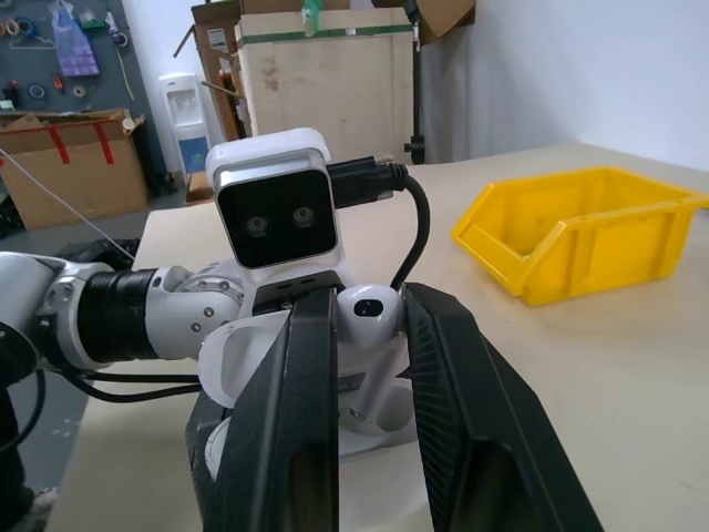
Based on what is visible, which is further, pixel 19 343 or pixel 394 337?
pixel 19 343

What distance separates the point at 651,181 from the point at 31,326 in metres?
0.53

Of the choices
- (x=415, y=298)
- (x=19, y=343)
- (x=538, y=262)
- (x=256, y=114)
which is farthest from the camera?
(x=256, y=114)

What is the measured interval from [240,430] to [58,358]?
250mm

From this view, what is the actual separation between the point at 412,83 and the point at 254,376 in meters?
1.11

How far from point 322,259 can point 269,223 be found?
1.09 inches

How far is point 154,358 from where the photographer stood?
265 mm

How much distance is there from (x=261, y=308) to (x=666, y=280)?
39.1 centimetres

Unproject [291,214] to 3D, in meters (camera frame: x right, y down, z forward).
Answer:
(-0.020, -0.018, 0.156)

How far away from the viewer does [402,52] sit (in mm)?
1028

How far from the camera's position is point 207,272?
259 millimetres

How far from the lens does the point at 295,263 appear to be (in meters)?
0.17

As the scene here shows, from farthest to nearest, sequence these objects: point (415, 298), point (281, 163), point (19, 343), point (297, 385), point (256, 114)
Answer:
point (256, 114) → point (19, 343) → point (281, 163) → point (415, 298) → point (297, 385)

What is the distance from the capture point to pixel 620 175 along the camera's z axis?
1.533 ft

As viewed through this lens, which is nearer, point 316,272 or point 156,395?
point 316,272

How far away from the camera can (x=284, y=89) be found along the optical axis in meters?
0.99

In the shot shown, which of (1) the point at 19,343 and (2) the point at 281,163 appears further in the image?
(1) the point at 19,343

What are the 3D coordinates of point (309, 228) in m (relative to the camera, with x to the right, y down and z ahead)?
(-0.014, -0.014, 0.162)

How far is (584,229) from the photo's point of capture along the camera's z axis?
334 mm

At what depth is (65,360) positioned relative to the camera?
0.840ft

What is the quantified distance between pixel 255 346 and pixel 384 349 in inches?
1.51

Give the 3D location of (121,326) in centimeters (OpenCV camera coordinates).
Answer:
(-13.0, 3.5, 25.2)

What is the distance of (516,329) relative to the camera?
349 millimetres
